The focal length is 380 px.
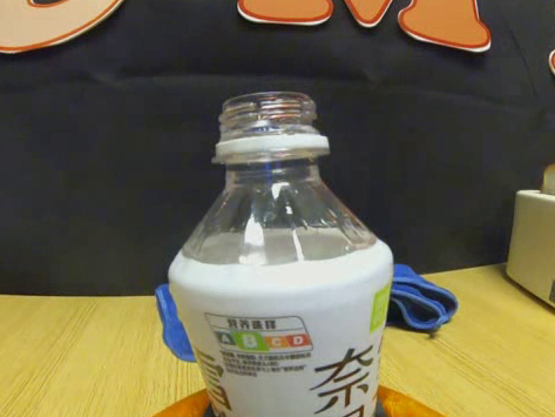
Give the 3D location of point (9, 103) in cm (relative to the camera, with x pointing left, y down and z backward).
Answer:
(32.8, -14.9, -35.7)

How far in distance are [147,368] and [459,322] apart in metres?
0.333

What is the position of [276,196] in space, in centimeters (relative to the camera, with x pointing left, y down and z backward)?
(0.0, -0.3, -8.7)

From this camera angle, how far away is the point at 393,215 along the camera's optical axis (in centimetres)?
47.4

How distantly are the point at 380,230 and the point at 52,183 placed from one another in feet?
1.375

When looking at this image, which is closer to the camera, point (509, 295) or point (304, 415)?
point (304, 415)

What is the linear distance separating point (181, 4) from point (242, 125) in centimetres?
38.2

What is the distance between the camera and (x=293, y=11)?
37.6 cm

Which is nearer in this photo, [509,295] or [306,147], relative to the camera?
[306,147]

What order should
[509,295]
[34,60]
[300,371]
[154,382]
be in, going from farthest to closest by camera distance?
[509,295]
[34,60]
[154,382]
[300,371]

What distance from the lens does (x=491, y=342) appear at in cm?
31.5

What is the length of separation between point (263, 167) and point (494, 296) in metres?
0.483

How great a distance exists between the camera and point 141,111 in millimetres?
386

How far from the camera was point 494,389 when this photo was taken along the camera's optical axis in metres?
0.233

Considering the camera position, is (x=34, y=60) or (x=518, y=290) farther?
(x=518, y=290)

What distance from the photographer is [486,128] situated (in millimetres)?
473

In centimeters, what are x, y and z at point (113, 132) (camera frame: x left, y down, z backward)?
(18.5, -9.9, -38.7)

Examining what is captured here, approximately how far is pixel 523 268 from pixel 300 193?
1.716 ft

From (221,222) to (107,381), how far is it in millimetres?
265

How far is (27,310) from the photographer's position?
1.232 feet

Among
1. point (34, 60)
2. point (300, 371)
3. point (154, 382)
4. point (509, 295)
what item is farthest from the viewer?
point (509, 295)

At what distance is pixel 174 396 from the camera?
0.245m

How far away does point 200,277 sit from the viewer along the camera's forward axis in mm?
80
